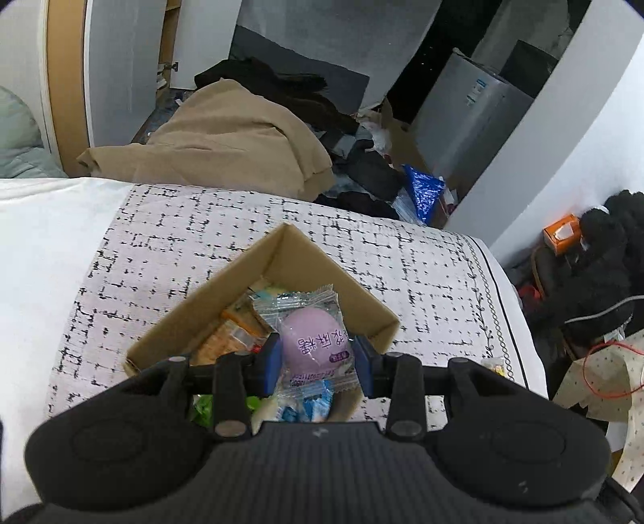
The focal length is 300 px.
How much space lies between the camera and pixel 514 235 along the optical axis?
81.7cm

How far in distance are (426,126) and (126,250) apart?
4.900ft

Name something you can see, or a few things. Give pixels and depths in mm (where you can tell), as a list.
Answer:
- orange tissue box (562, 234): 742 mm
- blue bag (425, 190): 1094 mm
- round purple snack (314, 343): 139 mm
- patterned tablecloth (201, 234): 367 mm
- small wrapped candy (497, 365)
- tan garment (226, 137): 577 mm

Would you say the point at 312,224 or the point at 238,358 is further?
the point at 312,224

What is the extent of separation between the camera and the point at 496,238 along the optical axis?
2.748 ft

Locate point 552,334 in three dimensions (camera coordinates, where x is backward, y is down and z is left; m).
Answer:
(-0.650, 0.190, -0.673)

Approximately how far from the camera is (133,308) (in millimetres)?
282

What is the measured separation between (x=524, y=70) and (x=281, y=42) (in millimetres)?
1345

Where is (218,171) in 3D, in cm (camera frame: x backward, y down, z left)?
(-51.0, -17.8, 18.5)

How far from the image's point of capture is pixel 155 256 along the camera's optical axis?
0.33 m

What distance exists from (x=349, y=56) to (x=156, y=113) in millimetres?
1130

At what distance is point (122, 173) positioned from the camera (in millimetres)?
483

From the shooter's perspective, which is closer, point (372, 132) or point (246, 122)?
point (246, 122)

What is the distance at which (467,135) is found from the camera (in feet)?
3.61

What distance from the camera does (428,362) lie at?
35.9cm

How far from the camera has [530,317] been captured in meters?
0.69

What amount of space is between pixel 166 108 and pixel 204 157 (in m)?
1.18

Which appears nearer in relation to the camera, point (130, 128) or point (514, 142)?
point (514, 142)
